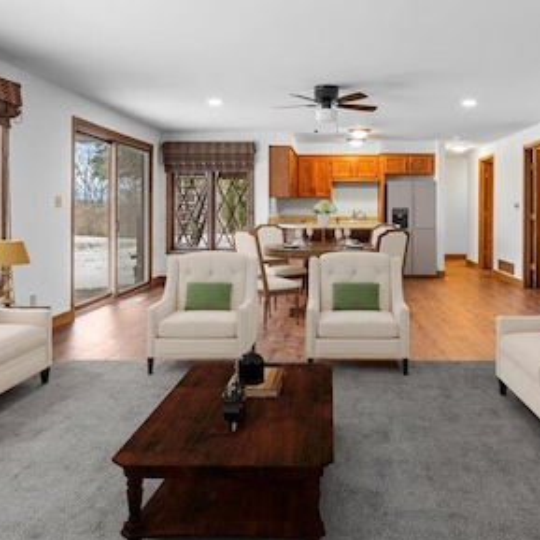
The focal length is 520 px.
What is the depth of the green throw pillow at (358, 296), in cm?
414.5
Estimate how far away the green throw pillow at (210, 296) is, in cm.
407.4
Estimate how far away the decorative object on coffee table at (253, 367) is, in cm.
256.2
